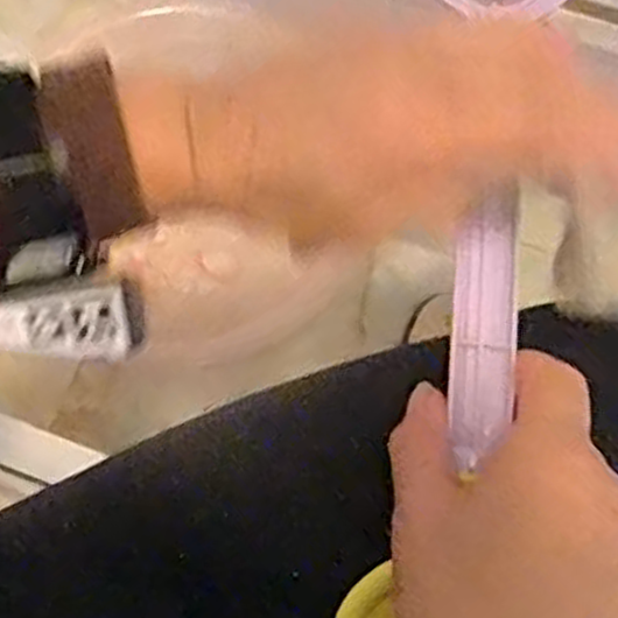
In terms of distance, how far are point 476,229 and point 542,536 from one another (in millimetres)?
116

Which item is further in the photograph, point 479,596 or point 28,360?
point 28,360

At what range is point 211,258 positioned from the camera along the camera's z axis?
98.7 cm

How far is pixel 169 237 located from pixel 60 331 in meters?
0.65

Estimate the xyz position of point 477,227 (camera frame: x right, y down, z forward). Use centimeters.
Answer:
(5.9, -2.8, 32.3)

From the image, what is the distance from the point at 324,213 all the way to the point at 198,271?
0.67 metres

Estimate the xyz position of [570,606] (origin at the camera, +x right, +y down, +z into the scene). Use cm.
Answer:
(7.1, 8.2, 24.9)

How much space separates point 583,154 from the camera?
0.98 metres

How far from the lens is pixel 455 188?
28.5 centimetres

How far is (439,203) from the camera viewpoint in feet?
0.94

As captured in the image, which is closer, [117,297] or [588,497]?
[588,497]

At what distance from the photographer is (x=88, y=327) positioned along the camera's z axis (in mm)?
313

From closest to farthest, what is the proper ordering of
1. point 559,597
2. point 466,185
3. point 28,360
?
point 559,597 → point 466,185 → point 28,360

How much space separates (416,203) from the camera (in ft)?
0.94

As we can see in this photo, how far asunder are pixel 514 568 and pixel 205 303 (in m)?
0.72

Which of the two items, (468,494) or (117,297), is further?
(117,297)

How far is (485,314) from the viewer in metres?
0.32

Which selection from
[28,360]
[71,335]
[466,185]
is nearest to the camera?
[466,185]

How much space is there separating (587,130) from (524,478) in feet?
2.57

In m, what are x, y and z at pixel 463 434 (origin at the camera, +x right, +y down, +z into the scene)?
(0.051, 0.042, 0.304)

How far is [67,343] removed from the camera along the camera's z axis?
0.32 m

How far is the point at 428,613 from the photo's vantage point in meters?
0.25

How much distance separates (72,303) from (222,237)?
2.216ft
